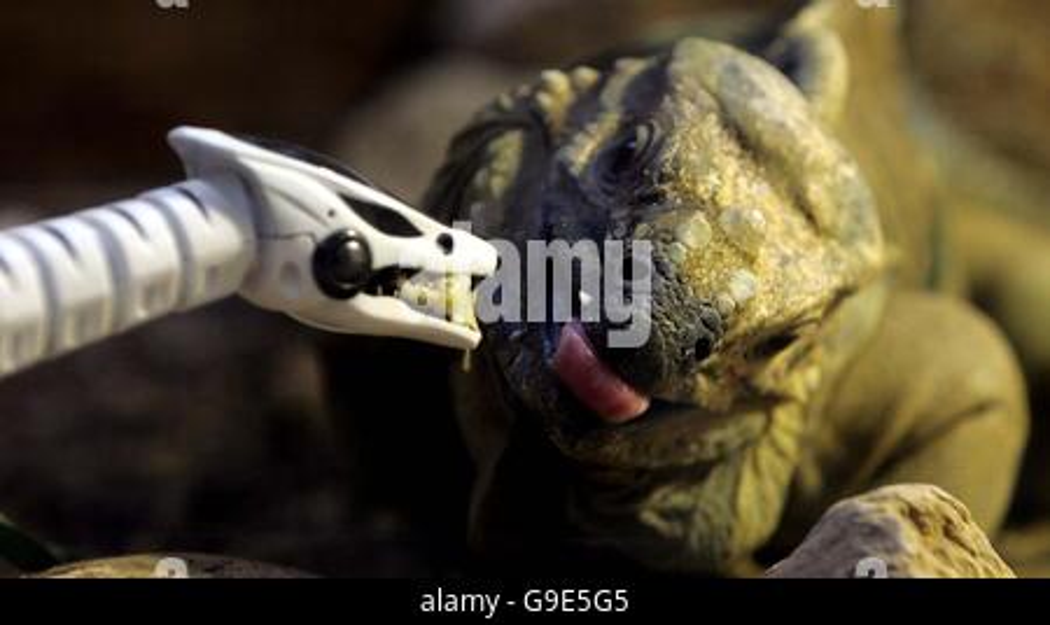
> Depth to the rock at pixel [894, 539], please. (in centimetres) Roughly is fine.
63 cm
